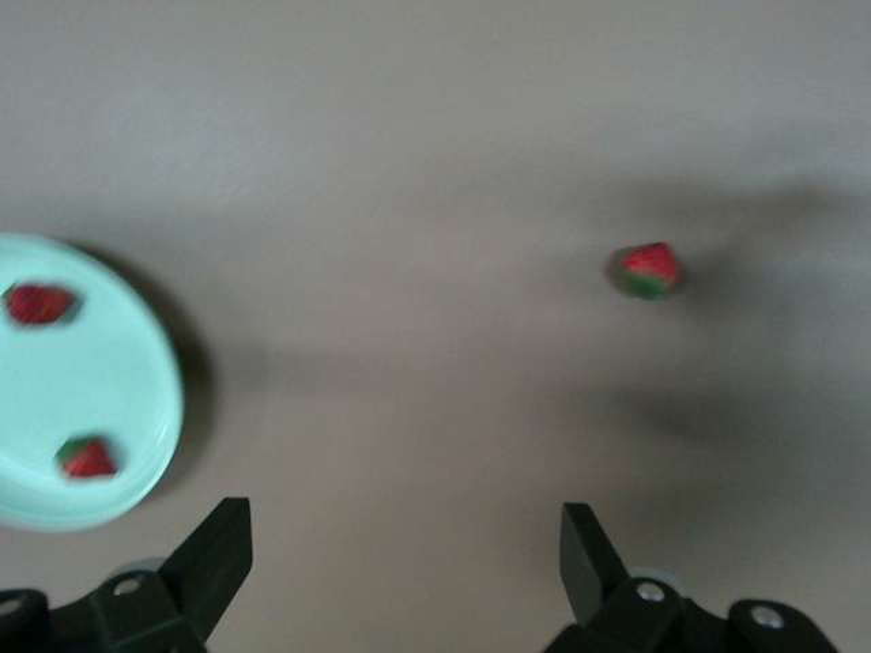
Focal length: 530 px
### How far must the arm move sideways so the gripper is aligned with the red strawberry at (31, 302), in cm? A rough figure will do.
left 25 cm

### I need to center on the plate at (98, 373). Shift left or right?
left

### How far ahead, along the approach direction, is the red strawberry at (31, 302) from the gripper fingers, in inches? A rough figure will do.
about 7 in

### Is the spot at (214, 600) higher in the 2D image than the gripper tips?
no

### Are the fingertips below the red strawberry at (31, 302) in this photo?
yes

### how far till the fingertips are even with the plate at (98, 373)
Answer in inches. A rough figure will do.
about 8 in

